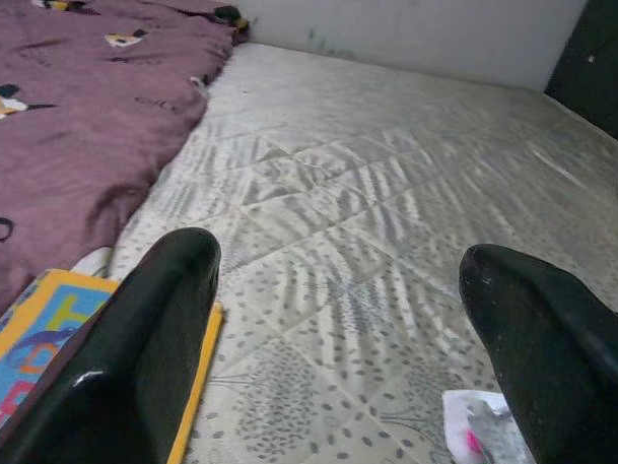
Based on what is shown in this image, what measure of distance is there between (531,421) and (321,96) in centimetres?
94.3

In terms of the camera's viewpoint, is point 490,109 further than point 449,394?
Yes

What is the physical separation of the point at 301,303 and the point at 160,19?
1.005 metres

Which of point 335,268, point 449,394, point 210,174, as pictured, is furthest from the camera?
point 210,174

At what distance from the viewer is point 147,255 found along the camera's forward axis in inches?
3.33

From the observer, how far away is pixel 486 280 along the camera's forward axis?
89mm

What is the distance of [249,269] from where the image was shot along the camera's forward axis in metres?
0.444

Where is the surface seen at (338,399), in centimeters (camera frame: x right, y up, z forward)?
(2.4, -13.6, 33.6)

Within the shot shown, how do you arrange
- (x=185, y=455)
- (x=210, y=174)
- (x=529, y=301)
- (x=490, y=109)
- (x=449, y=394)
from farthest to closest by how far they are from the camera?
(x=490, y=109) → (x=210, y=174) → (x=449, y=394) → (x=185, y=455) → (x=529, y=301)

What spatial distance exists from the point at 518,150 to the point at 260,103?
1.875 feet

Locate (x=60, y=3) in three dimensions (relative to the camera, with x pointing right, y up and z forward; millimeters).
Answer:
(-632, 582, 1050)

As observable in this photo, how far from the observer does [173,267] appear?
0.078 metres

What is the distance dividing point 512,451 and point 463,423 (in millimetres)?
41

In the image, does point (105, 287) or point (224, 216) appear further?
point (224, 216)

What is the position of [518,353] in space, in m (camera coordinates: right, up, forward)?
(0.039, -0.023, 0.077)

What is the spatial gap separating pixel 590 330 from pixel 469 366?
1.171ft

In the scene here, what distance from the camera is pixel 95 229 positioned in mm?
422

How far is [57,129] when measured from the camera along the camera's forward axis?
1.901ft

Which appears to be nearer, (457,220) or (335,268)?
(335,268)

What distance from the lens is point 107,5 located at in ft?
3.551

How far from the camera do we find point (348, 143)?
76.3 cm

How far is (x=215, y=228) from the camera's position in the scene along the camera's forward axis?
0.493m

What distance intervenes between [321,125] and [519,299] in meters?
0.770
